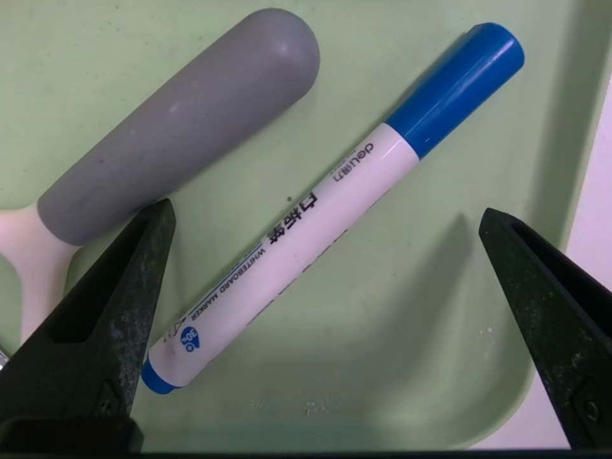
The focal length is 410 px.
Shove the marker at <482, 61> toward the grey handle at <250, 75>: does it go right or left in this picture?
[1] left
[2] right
1
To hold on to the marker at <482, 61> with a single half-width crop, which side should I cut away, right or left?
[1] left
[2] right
1
